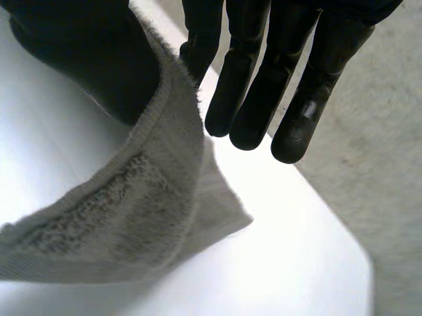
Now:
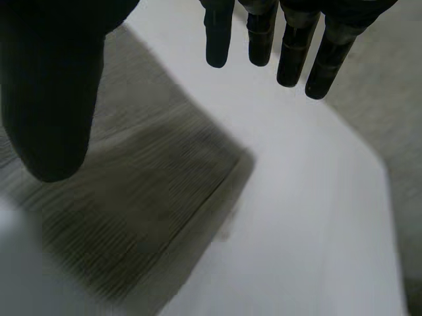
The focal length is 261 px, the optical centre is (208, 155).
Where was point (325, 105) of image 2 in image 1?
[320, 198]
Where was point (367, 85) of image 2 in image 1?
[358, 188]
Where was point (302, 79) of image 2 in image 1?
[301, 172]
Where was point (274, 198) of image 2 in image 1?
[256, 299]
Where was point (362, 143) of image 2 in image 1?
[351, 239]
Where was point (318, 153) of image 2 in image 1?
[304, 252]
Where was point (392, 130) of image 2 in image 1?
[380, 231]
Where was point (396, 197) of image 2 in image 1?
[384, 296]
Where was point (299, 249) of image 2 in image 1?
out of view
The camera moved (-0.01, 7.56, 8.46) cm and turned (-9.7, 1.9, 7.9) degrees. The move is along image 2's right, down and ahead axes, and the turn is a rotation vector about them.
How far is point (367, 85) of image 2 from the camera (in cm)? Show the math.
In image 1: (358, 188)
Lens distortion: small
Corrected for the turn = (358, 188) rotated by (9.7, -1.9, -7.9) degrees = (347, 124)
Shift in y = 124 − 85 = 39 px
Pixels from centre = 124 − 155 = -31 px
Depth = (focal length × move down − pixels from centre × move ahead) ÷ shift = (261 × 7.56 − (-31) × 8.46) ÷ 39 = (1973.16 − (-262.26)) ÷ 39 = 2235.42 ÷ 39 = 57.3 cm
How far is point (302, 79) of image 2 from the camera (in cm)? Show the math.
In image 1: (301, 172)
Lens distortion: small
Corrected for the turn = (301, 172) rotated by (9.7, -1.9, -7.9) degrees = (290, 116)
Shift in y = 116 − 79 = 37 px
Pixels from centre = 116 − 155 = -39 px
Depth = (focal length × move down − pixels from centre × move ahead) ÷ shift = (261 × 7.56 − (-39) × 8.46) ÷ 37 = (1973.16 − (-329.94)) ÷ 37 = 2303.1 ÷ 37 = 62.2 cm
